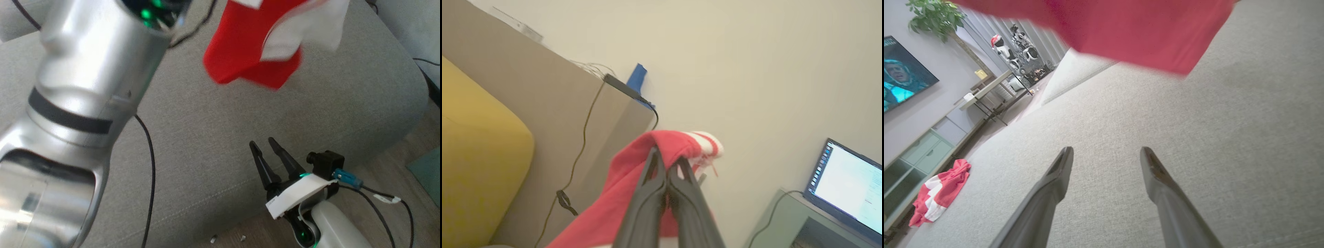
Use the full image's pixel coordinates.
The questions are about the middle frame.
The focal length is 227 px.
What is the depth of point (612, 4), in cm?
104.2
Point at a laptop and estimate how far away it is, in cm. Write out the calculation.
Position in the image: (864, 190)
Edges: (848, 225), (881, 165)
Size in the image = √((881 - 848)² + (225 - 165)²) = 68 px
Physical size ≈ 22.9 cm
Distance = focal length · physical size / size in the image = 227 · 22.9 / 68 = 76.4 cm
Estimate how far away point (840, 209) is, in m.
0.72
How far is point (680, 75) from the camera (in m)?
0.93
